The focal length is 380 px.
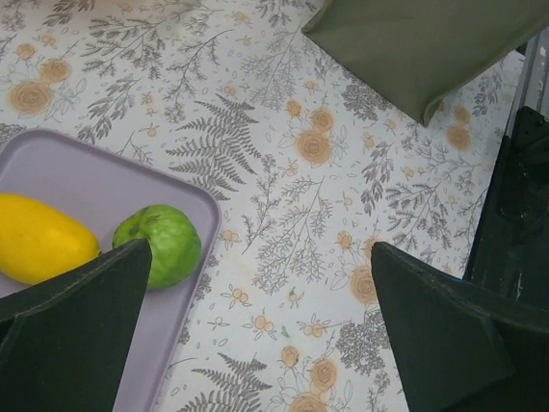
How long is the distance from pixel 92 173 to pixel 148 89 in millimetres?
119

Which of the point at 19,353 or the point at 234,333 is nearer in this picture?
the point at 19,353

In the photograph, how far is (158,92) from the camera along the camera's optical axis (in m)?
0.424

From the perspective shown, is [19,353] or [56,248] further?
[56,248]

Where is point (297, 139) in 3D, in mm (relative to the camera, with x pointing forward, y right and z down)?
(455, 27, -80)

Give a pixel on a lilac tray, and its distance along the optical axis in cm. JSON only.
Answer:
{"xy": [68, 176], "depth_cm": 36.5}

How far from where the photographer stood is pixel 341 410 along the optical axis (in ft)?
1.225

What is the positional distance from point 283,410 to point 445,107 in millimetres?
447

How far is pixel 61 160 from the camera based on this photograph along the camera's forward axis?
36.8 cm

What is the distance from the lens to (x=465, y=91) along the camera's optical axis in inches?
22.06

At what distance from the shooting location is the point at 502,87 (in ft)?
1.927

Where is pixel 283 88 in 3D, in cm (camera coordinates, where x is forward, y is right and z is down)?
(47.3, 1.1, -14.8)

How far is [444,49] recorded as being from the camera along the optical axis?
431 mm

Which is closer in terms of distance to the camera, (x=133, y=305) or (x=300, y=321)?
(x=133, y=305)

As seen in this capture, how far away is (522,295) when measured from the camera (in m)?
0.475

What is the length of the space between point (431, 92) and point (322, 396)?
376 mm

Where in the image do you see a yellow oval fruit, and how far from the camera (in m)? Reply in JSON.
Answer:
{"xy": [25, 239], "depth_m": 0.289}

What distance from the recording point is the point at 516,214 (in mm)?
508

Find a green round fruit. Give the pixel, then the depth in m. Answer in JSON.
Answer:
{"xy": [162, 244], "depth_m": 0.301}

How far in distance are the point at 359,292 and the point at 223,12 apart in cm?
38.6
